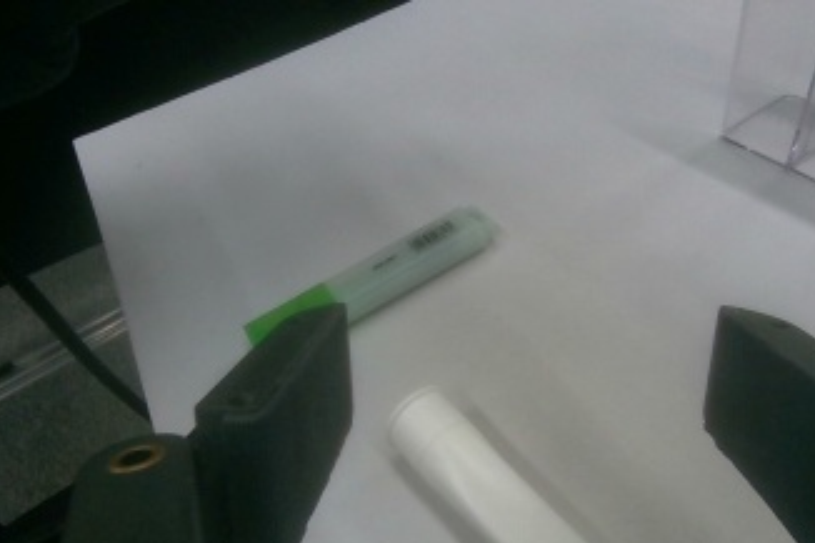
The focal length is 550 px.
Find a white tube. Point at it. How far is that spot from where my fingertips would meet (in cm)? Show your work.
Where the fingertips would meet: pixel (522, 332), depth ≈ 11.2 cm
White tube: pixel (501, 499), depth ≈ 16.1 cm
Forward = object depth − fingertip depth = 16.1 − 11.2 = 4.9 cm
Right of the fingertips ≈ -0.2 cm
Down from the fingertips ≈ 5.2 cm
Straight-line distance = √(forward² + right² + down²) = √(4.9² + (-0.2)² + 5.2²) = 7.1 cm
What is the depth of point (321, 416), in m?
0.085
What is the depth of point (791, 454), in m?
0.080
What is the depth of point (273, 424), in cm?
6.7
